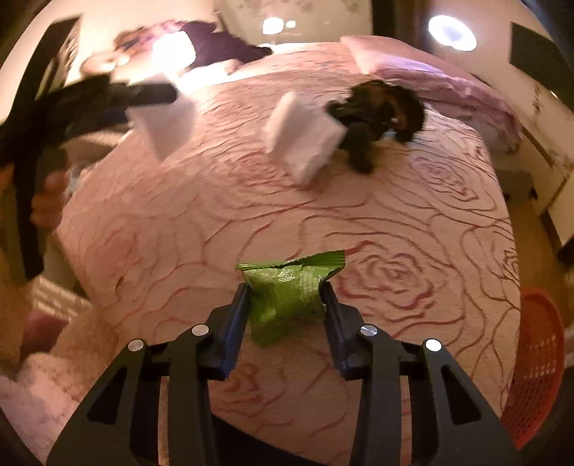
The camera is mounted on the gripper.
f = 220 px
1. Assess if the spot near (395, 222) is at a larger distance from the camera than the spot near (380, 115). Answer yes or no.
no
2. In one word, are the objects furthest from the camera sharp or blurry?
Blurry
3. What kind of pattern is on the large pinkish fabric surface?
Swirling rose-like line drawings
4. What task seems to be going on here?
Grippers are picking up crumpled items from a bed.
